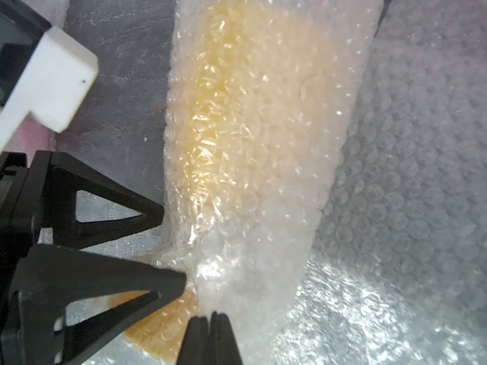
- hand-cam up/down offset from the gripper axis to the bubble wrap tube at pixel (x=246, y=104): up 6 cm
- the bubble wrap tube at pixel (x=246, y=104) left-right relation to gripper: right
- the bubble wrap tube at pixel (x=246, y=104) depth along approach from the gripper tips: 6 cm
